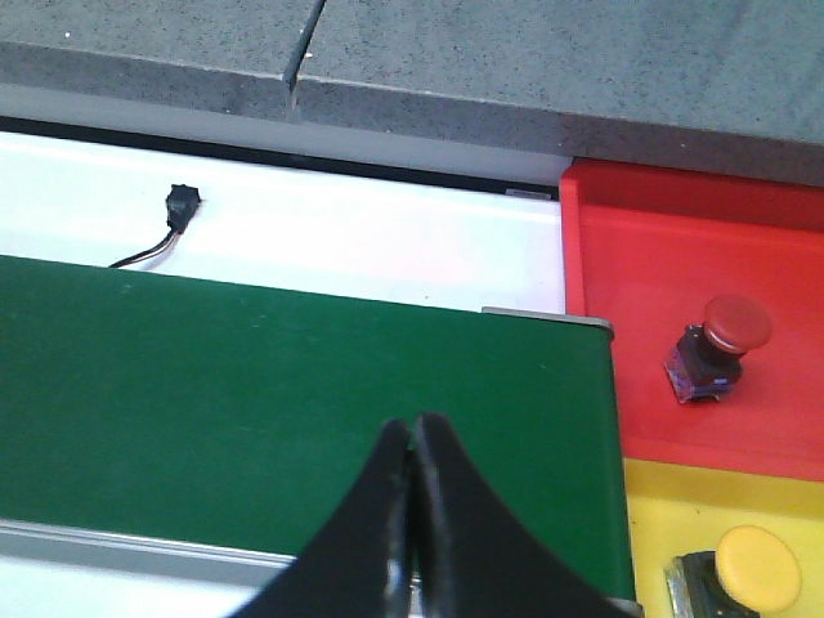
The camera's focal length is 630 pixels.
Query: In normalised coordinates running from -1 at the left edge to +1 at the right edge, is the yellow tray at pixel (685, 507)'s horizontal coordinate negative or positive?
Result: Positive.
Query: If every pixel's y were replaced by height minus y, which side would the yellow button at pixel (760, 572) land on, left or right?
Result: Right.
Query: If you had to point to where the red tray at pixel (659, 241) is, would you point left or right of centre?
Result: Right.
